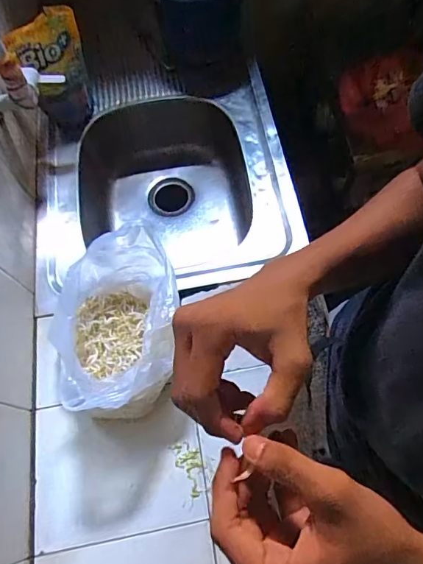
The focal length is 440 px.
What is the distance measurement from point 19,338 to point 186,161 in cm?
63.7

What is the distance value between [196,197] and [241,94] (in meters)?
0.257

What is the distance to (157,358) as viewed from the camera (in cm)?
64.0

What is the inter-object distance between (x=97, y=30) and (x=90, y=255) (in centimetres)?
80.2

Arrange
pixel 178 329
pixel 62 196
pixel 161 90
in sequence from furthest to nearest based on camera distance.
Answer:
pixel 161 90 > pixel 62 196 > pixel 178 329

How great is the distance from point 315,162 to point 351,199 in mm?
145

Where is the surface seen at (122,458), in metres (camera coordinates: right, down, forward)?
(-0.132, 0.264, 0.683)

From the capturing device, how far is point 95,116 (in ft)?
3.241

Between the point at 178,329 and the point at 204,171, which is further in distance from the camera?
the point at 204,171

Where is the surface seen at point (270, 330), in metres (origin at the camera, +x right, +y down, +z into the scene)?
(0.040, 0.031, 0.292)

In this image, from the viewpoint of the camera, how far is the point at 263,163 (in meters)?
0.907

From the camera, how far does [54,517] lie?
2.185ft

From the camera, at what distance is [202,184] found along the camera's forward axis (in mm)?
1066

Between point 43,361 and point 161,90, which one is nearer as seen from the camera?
point 43,361

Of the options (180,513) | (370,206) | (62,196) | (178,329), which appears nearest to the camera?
(178,329)

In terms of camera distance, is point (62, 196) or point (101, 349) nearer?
point (101, 349)

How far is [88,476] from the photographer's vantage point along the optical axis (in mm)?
679

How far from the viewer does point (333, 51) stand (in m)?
1.074

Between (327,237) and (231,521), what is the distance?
24.5 cm

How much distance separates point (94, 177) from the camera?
1.090 meters

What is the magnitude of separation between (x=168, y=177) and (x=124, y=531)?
0.773 m

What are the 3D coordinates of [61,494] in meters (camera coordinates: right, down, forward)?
(-0.220, 0.313, 0.678)

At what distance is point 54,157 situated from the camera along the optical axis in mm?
936
